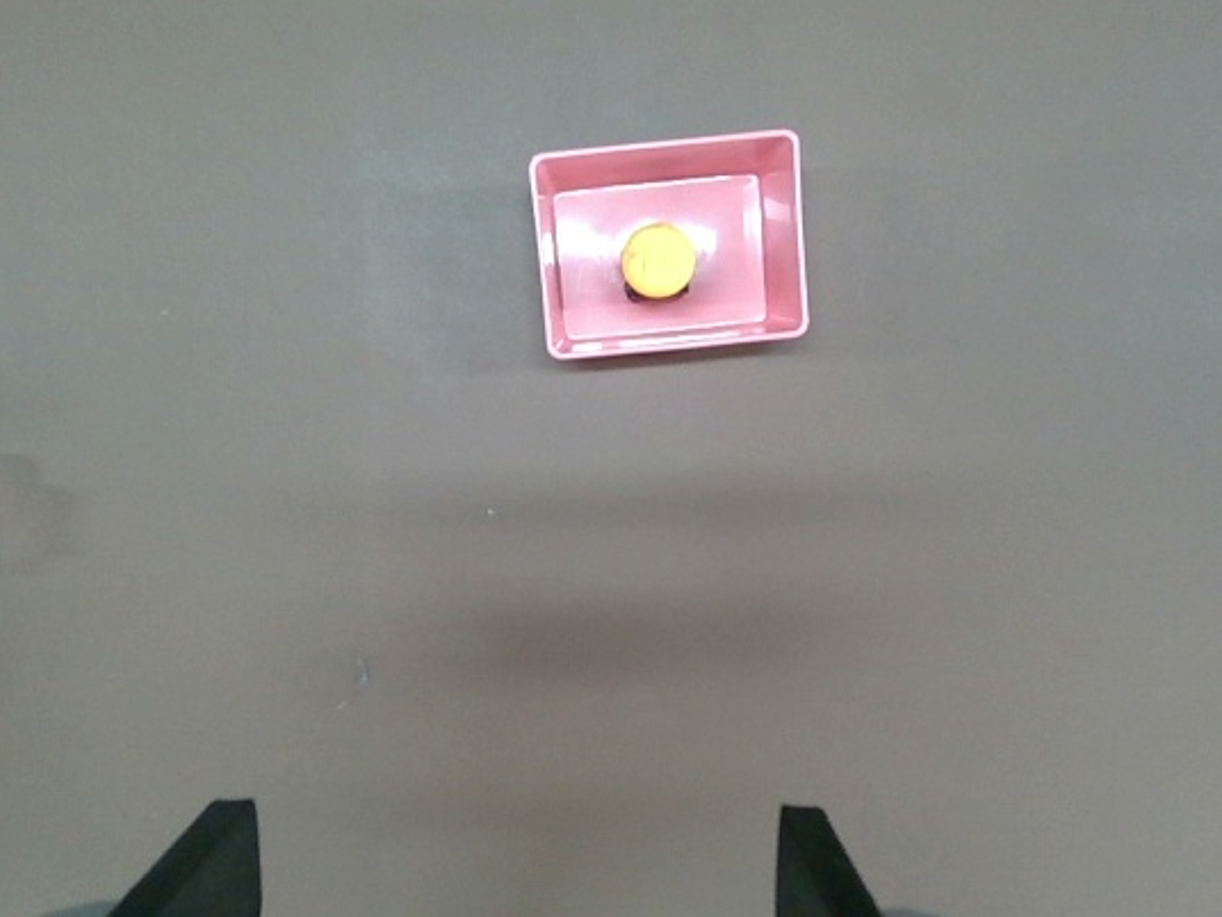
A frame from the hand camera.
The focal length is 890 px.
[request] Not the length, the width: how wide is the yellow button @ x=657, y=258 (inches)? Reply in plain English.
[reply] The yellow button @ x=657, y=258 is roughly 1.5 in across.
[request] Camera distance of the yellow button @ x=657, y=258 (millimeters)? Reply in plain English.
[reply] The distance between the lens and the yellow button @ x=657, y=258 is 461 mm.
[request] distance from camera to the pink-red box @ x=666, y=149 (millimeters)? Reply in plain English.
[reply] From the lens, the pink-red box @ x=666, y=149 is about 473 mm away.
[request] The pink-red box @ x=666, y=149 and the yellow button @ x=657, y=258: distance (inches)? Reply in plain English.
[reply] Between the pink-red box @ x=666, y=149 and the yellow button @ x=657, y=258, the distance is 2.5 in.
